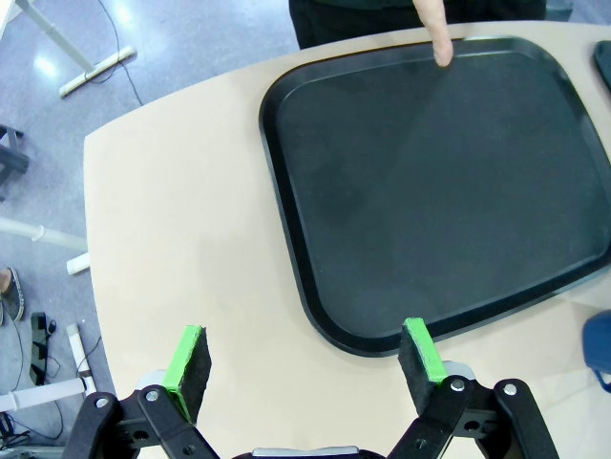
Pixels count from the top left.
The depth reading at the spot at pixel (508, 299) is 0.254 meters.
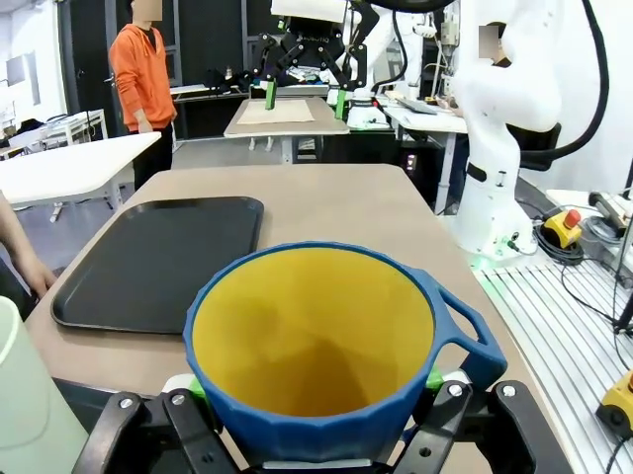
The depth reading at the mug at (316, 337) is 0.149 meters.
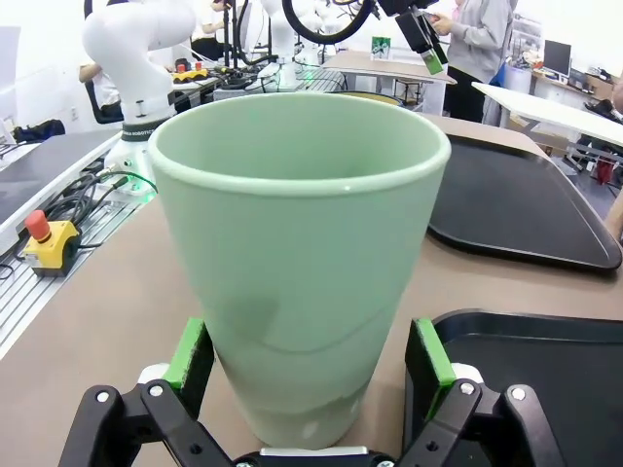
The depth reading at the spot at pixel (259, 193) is 0.061 meters.
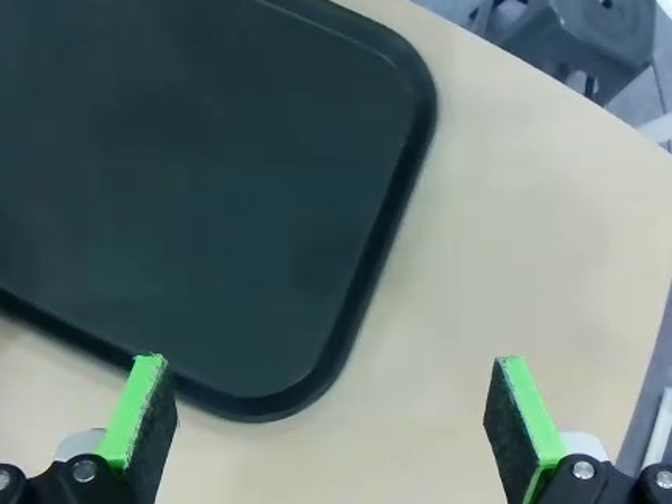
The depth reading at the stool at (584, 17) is 0.957 meters.
